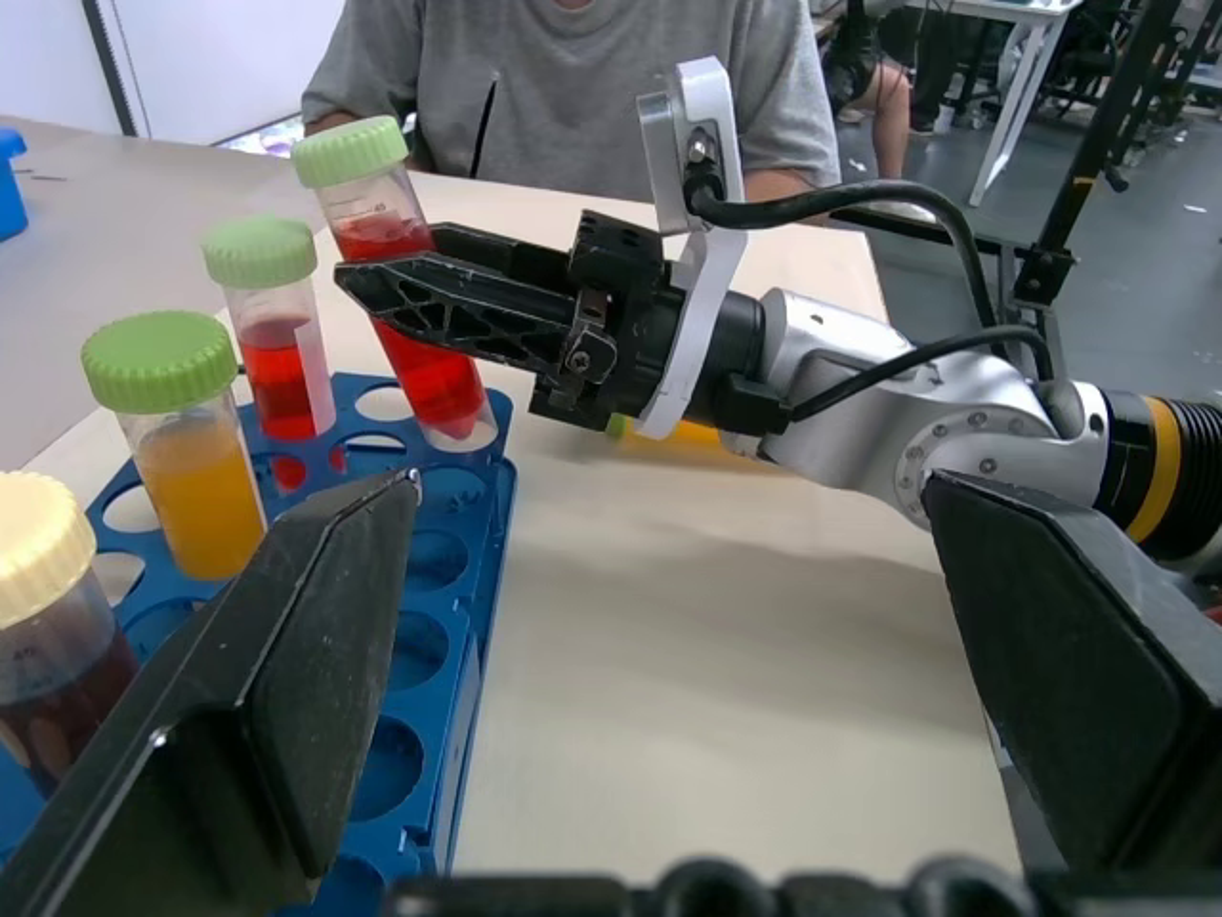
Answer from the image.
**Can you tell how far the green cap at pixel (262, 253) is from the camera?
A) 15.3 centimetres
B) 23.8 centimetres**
B) 23.8 centimetres

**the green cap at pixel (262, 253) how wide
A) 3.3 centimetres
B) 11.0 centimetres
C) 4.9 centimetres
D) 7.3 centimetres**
A) 3.3 centimetres

